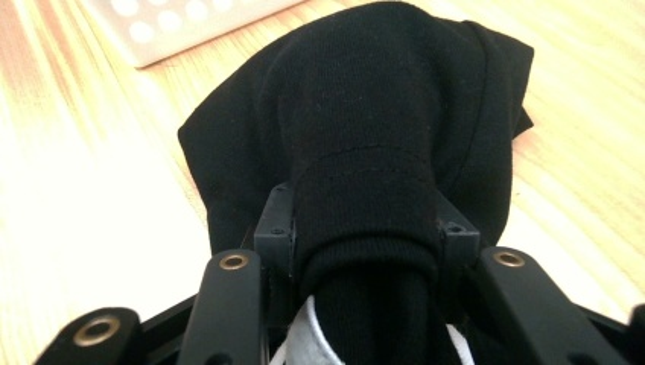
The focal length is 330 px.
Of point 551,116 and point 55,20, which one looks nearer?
point 551,116

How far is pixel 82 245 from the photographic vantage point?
0.140 meters

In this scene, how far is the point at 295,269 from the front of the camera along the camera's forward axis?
0.075m

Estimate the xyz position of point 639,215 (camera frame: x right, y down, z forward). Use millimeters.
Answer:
(142, 15, 147)

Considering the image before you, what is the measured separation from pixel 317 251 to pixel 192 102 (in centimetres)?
13.6

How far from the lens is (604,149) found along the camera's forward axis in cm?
16.2

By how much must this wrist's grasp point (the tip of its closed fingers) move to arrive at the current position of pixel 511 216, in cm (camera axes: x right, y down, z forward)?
(7.6, 0.9, 3.4)

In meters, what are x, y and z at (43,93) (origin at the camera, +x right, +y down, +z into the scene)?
(-0.151, -0.048, 0.177)

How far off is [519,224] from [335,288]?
0.114 metres

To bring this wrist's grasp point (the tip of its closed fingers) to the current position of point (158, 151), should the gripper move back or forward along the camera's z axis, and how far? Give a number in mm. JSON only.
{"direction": "forward", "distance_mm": 48}

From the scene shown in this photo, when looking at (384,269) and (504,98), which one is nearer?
(384,269)

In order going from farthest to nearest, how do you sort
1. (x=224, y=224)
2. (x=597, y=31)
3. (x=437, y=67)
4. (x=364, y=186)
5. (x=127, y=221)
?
(x=597, y=31)
(x=127, y=221)
(x=224, y=224)
(x=437, y=67)
(x=364, y=186)

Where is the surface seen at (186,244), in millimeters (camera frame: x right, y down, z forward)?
(-58, 26, 140)

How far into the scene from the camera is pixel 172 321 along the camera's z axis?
6.5 centimetres

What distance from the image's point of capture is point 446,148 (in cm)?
10.6

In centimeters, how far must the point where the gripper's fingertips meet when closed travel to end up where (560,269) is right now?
9.7

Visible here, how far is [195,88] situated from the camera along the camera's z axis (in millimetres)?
178

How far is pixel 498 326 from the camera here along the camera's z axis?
5.8cm

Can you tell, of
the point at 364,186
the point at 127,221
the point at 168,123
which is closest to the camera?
the point at 364,186

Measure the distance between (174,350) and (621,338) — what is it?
0.270ft

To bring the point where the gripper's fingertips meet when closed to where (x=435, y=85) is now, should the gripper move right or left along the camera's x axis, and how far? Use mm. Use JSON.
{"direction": "right", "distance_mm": 26}

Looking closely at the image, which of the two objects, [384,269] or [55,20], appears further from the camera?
[55,20]

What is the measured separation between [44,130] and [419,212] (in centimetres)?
19.1

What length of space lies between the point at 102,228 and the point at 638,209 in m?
0.238

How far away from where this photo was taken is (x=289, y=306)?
77 mm

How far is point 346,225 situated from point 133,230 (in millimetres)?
114

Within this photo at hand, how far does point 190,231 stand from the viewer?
0.143 m
